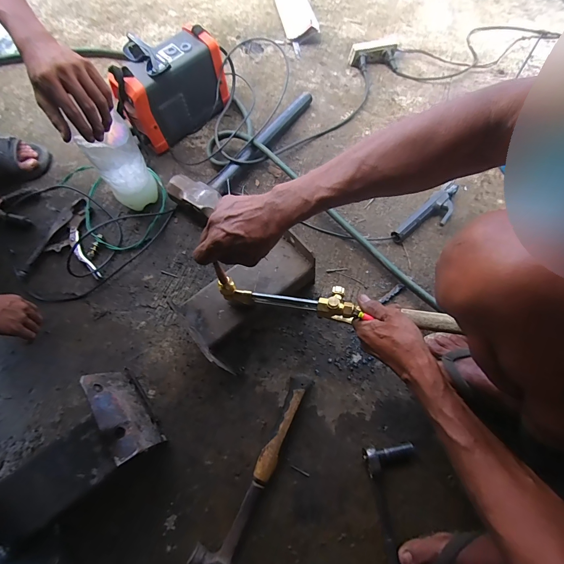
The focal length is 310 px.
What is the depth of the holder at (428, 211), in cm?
65.0
